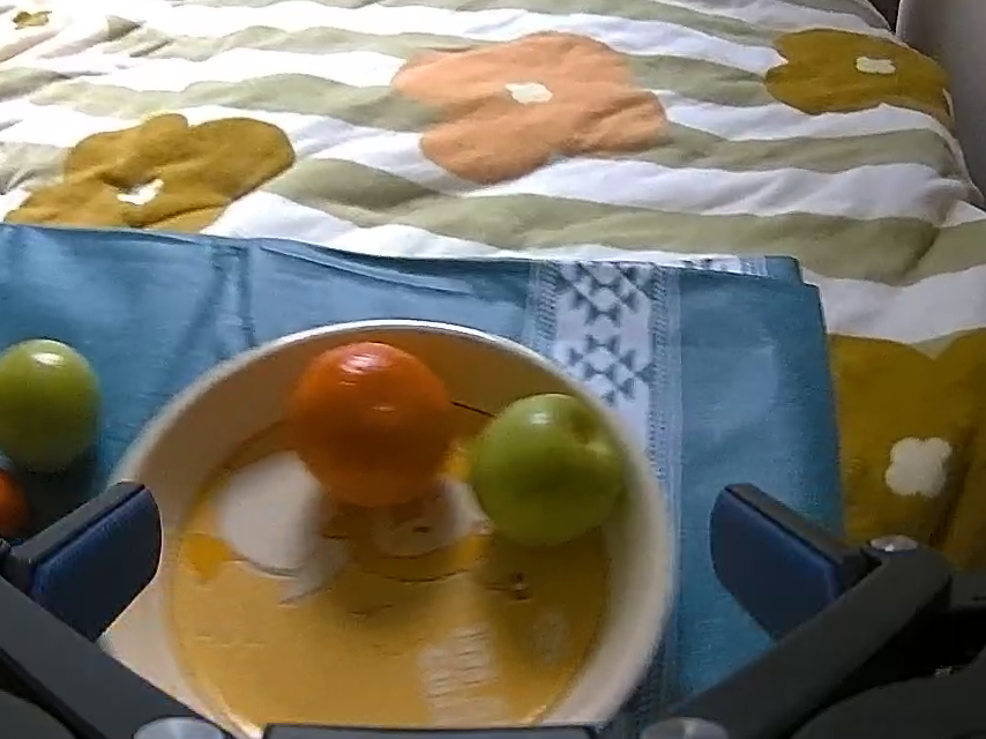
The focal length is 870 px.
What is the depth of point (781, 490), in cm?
32.3
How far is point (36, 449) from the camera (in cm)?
33.0
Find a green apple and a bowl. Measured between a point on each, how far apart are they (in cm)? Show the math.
Green apple: pixel (551, 468), depth ≈ 28.9 cm
Bowl: pixel (632, 624), depth ≈ 26.4 cm
Difference in the image plane ≈ 5.5 cm
Depth difference = 28.9 − 26.4 = 2.5 cm
Straight-line distance = √(difference in the image plane² + depth difference²) = √(5.5² + 2.5²) = 6.0 cm
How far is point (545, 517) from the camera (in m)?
0.290
